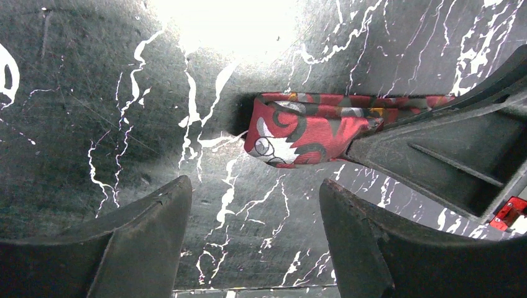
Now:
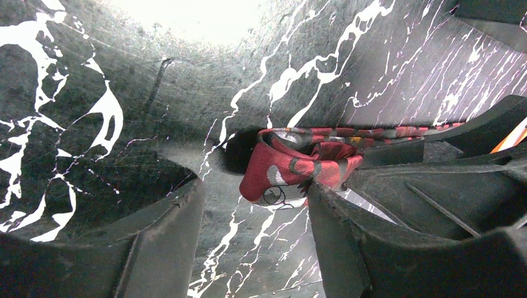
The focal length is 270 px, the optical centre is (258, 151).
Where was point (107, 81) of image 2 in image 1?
out of view
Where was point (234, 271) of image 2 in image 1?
[201, 251]
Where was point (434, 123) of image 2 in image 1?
[453, 90]
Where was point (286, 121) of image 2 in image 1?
[213, 77]
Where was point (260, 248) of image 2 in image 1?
[228, 228]
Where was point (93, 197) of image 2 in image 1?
[9, 146]
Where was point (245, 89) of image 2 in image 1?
[146, 40]
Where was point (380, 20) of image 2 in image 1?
out of view
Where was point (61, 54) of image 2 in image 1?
out of view
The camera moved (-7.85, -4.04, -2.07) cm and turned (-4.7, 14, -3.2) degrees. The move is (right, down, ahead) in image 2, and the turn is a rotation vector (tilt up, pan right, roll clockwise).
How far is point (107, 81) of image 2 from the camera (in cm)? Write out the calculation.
Match in image 1: out of view, so can't triangulate
Depth ≈ 9.9 cm
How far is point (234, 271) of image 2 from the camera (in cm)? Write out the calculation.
Match in image 1: (201, 251)
Lens distortion: small
With the camera's turn undone = (201, 251) rotated by (4.7, -14, 3.2) degrees = (124, 229)
Disparity in x = 124 − 234 = -110 px
Pixels from centre = 124 − 258 = -134 px
Depth = (focal length × move right − pixels from centre × move ahead) / disparity = (270 × (-7.85) − (-134) × (-2.07)) / (-110) = (-2119.5 − 277.38) / (-110) = -2396.88 / (-110) = 21.8 cm
